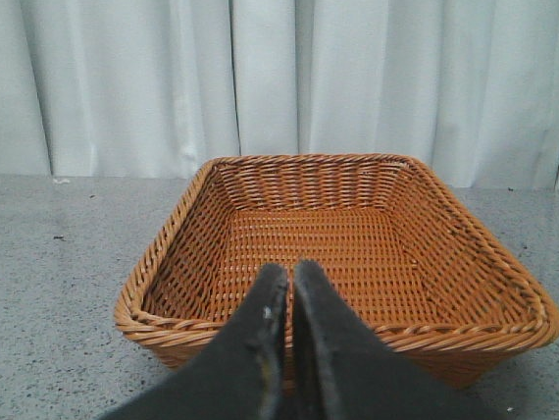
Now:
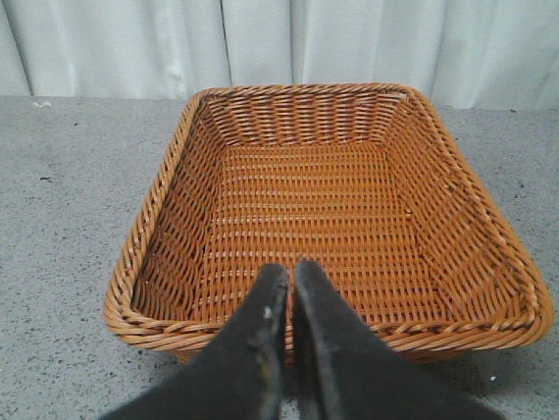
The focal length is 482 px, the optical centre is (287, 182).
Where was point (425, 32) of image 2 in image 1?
[421, 116]
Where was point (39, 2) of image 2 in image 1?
[71, 90]
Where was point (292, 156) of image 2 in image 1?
[299, 218]
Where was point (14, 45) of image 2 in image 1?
[42, 128]
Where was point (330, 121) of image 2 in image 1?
[334, 188]
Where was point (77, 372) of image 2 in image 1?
[77, 399]
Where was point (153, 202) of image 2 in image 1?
[166, 236]
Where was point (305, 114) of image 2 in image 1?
[311, 181]
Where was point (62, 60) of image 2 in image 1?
[85, 142]
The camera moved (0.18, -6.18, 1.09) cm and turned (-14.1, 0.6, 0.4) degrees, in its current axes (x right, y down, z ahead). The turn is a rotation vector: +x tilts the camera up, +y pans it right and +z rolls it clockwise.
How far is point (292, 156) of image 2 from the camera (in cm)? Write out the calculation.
In image 1: (299, 218)
Lens distortion: small
Without the rotation = (299, 218) rotated by (14.1, -0.6, -0.4) degrees = (294, 98)
Shift in y = 98 - 156 = -58 px
Pixels from centre = 98 - 182 = -84 px
Depth = (focal length * move down - pixels from centre * move ahead) / shift = (482 * (-6.18) - (-84) * 1.09) / (-58) = (-2978.76 - (-91.56)) / (-58) = -2887.2 / (-58) = 49.8 cm
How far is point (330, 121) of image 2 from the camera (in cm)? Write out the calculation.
In image 1: (334, 188)
Lens distortion: small
Without the rotation = (334, 188) rotated by (14.1, -0.6, -0.4) degrees = (330, 67)
Shift in y = 67 - 121 = -54 px
Pixels from centre = 67 - 182 = -115 px
Depth = (focal length * move down - pixels from centre * move ahead) / shift = (482 * (-6.18) - (-115) * 1.09) / (-54) = (-2978.76 - (-125.35)) / (-54) = -2853.41 / (-54) = 52.8 cm
